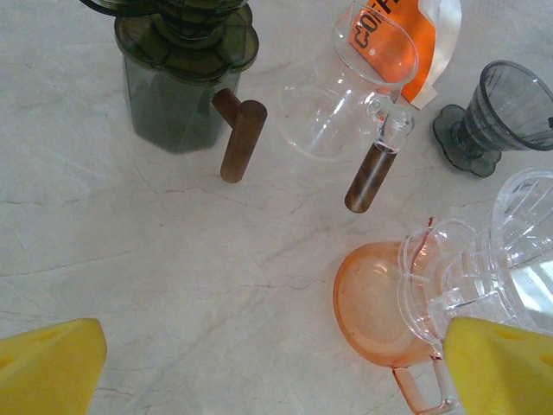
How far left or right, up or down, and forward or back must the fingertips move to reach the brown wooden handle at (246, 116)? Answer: 0.017 meters left, then 0.030 meters up, then 0.157 meters forward
